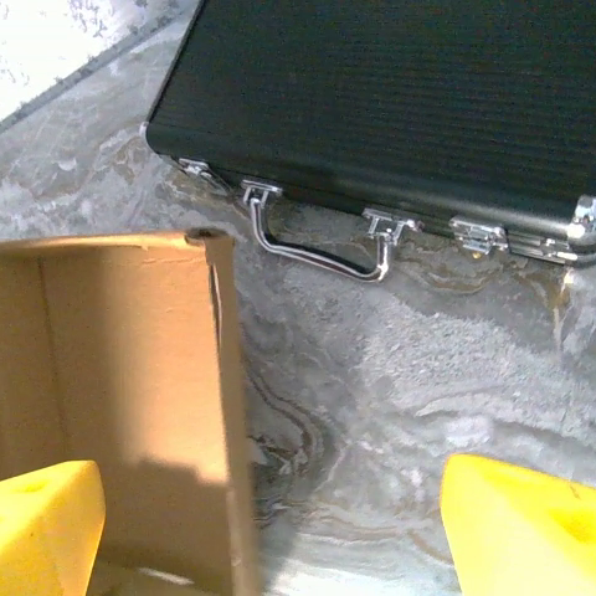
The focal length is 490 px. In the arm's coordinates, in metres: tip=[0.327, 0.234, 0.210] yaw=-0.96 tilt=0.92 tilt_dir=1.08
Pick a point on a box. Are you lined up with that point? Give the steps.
Box: at (26, 356)
Where the gripper would land, going straight down: (464, 473)
Error right in the picture ≈ -0.223 m
Error up in the picture ≈ 0.070 m
Picture right, in the arm's axes = (cos(yaw), sin(yaw)) = (cos(-0.96), sin(-0.96)) = (0.574, -0.819)
Picture up, in the arm's axes = (-sin(yaw), cos(yaw)) = (0.819, 0.574)
Move = error right * picture right + error up * picture up = -0.223 * (0.574, -0.819) + 0.070 * (0.819, 0.574) = (-0.071, 0.223) m
Target = tip + move = (0.327, 0.234) + (-0.071, 0.223) = (0.256, 0.457) m
Length of the move = sqrt((-0.071)^2 + 0.223^2) = 0.234 m
Lined up (within 0.02 m)? 0.234 >= 0.02, so no
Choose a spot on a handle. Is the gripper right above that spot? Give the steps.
Handle: at (385, 229)
Where the gripper would land, going straight down: (464, 473)
Error right in the picture ≈ -0.017 m
Error up in the picture ≈ 0.129 m
Picture right, in the arm's axes = (cos(yaw), sin(yaw)) = (cos(-0.96), sin(-0.96)) = (0.574, -0.819)
Picture up, in the arm's axes = (-sin(yaw), cos(yaw)) = (0.819, 0.574)
Move = error right * picture right + error up * picture up = -0.017 * (0.574, -0.819) + 0.129 * (0.819, 0.574) = (0.096, 0.088) m
Target = tip + move = (0.327, 0.234) + (0.096, 0.088) = (0.423, 0.322) m
Length of the move = sqrt(0.096^2 + 0.088^2) = 0.130 m
Lined up (within 0.02 m)? 0.130 >= 0.02, so no
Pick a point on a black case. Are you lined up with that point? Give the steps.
Black case: at (491, 124)
Where the gripper would land, going straight down: (464, 473)
Error right in the picture ≈ 0.046 m
Error up in the picture ≈ 0.150 m
Picture right, in the arm's axes = (cos(yaw), sin(yaw)) = (cos(-0.96), sin(-0.96)) = (0.574, -0.819)
Picture up, in the arm's axes = (-sin(yaw), cos(yaw)) = (0.819, 0.574)
Move = error right * picture right + error up * picture up = 0.046 * (0.574, -0.819) + 0.150 * (0.819, 0.574) = (0.149, 0.048) m
Target = tip + move = (0.327, 0.234) + (0.149, 0.048) = (0.476, 0.282) m
Length of the move = sqrt(0.149^2 + 0.048^2) = 0.157 m
Lined up (within 0.02 m)? 0.157 >= 0.02, so no
